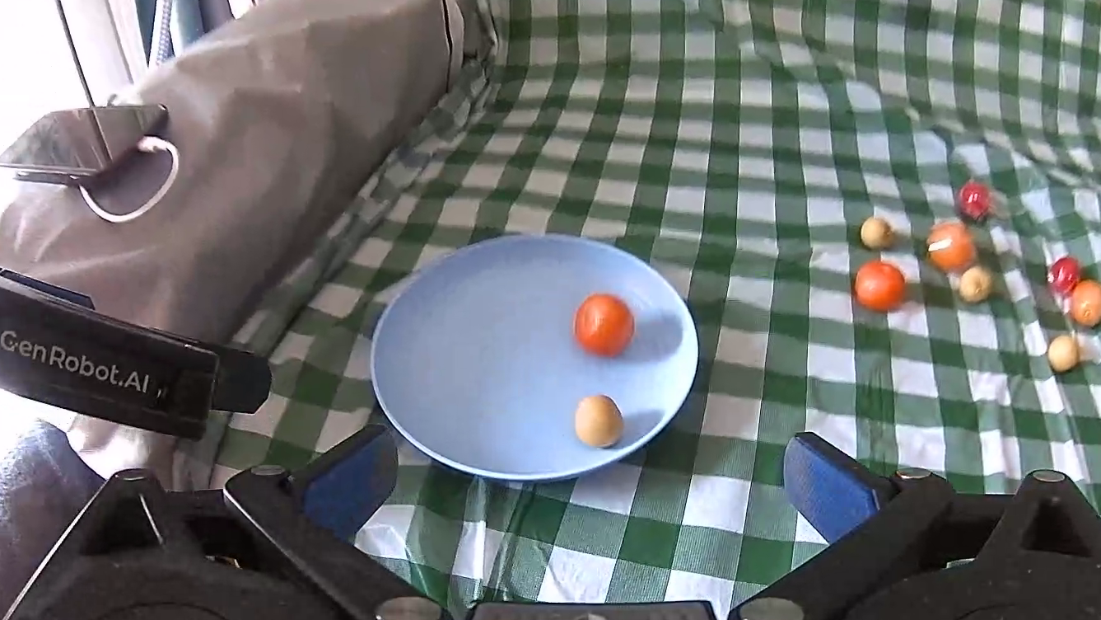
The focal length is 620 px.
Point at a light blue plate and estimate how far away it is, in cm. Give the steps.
Position in the image: (480, 368)
Edge pixels: (372, 357), (697, 357)
Apparent size = 697 − 372 = 325 px
Physical size ≈ 19.5 cm
Depth = focal length × physical size ÷ apparent size = 620 × 19.5 ÷ 325 = 37.2 cm
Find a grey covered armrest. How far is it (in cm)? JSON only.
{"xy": [288, 103], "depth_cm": 40.9}
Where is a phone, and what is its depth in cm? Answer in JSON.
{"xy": [86, 152], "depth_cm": 28.9}
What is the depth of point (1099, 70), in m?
0.522
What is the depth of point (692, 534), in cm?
29.9
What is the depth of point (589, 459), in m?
0.318
